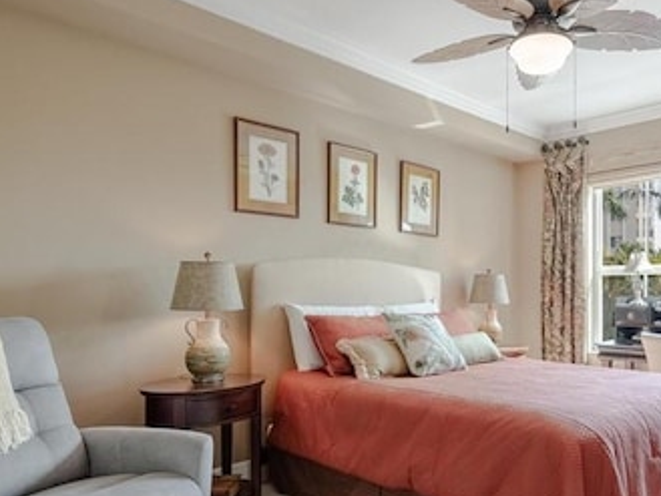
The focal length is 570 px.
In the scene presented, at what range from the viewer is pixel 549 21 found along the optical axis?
224 cm

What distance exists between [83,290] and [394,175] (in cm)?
223

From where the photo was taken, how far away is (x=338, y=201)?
3.99m

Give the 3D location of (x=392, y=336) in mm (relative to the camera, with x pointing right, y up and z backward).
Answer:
(366, -505, -3208)

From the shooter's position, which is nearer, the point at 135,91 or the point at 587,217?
the point at 135,91

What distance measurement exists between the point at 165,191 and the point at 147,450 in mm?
1492

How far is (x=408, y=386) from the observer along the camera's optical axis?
2652mm

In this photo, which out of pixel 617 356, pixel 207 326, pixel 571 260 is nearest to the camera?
pixel 207 326

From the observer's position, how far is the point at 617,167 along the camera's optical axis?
4.41m

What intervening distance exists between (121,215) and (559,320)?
136 inches

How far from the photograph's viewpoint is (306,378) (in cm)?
314

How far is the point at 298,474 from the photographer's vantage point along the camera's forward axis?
3.06m

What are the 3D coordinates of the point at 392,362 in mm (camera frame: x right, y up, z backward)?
(346, -620, -3031)

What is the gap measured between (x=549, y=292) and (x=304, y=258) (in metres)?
2.35

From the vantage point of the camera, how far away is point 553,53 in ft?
7.35

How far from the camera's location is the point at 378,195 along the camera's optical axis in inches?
166

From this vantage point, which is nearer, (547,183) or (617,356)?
(617,356)

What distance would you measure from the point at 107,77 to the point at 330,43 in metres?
1.20

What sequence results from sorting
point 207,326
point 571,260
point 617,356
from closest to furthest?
point 207,326 < point 617,356 < point 571,260

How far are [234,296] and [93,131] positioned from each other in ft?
3.41

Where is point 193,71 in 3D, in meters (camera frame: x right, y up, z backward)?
(-0.71, 0.96, -3.46)

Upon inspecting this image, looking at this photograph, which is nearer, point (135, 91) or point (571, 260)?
point (135, 91)

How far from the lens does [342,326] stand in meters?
3.33
